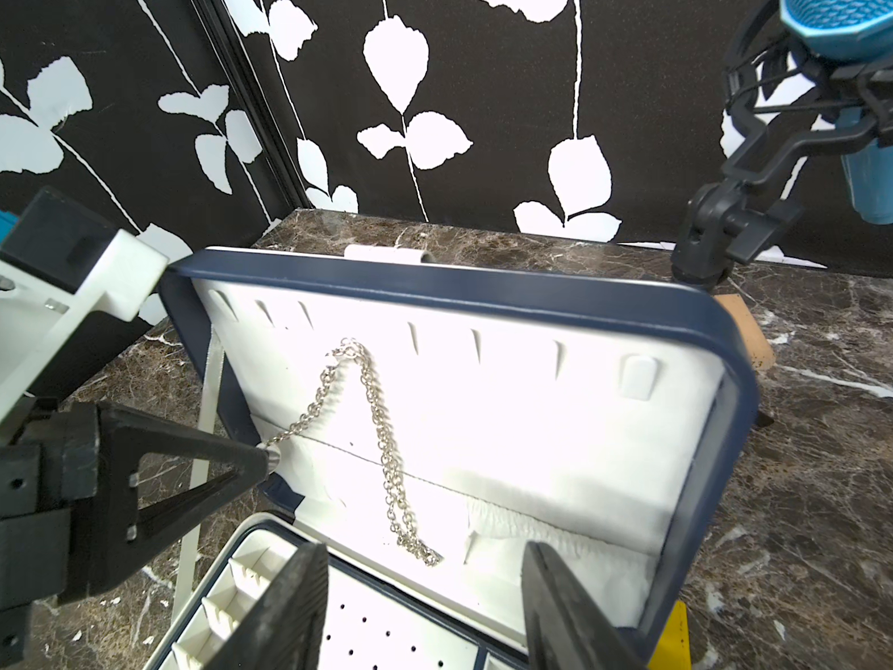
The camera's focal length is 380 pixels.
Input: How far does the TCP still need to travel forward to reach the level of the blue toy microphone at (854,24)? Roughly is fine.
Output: Around 9 centimetres forward.
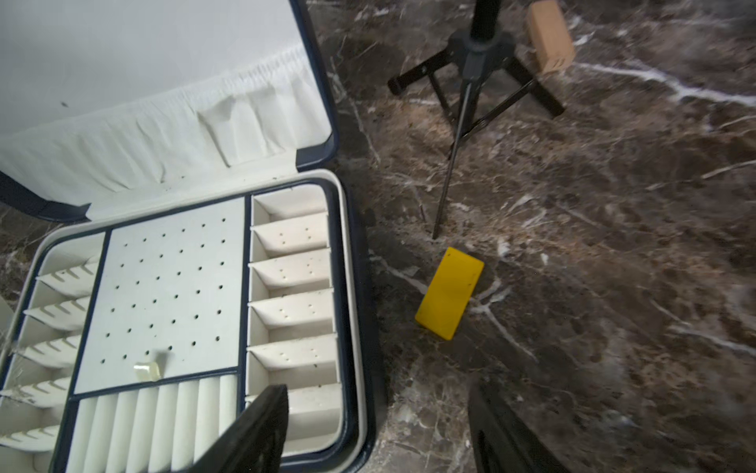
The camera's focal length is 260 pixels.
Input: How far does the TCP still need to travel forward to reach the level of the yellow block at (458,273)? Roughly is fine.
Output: Around 10 centimetres forward.
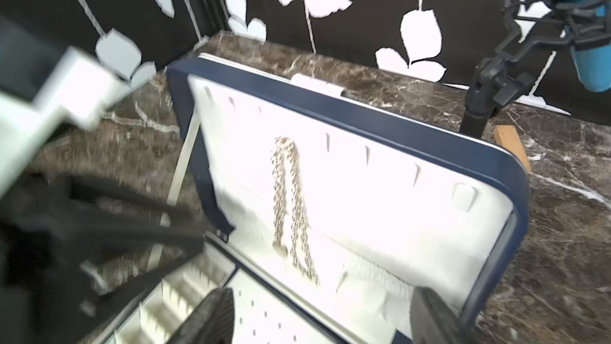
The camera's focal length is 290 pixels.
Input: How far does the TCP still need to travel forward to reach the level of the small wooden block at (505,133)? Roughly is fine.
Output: Around 30 centimetres forward.
